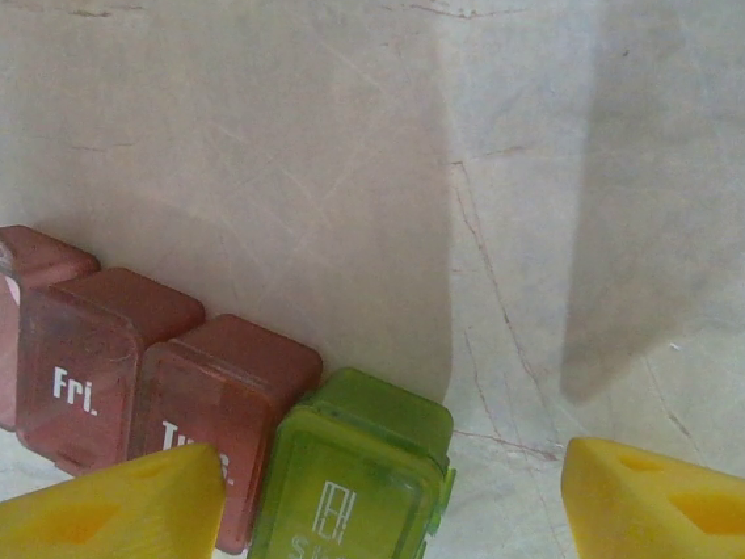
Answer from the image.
**Compute the distance from the fingertips to the green box near column 360, row 475. A rough figure will do.**
1cm.

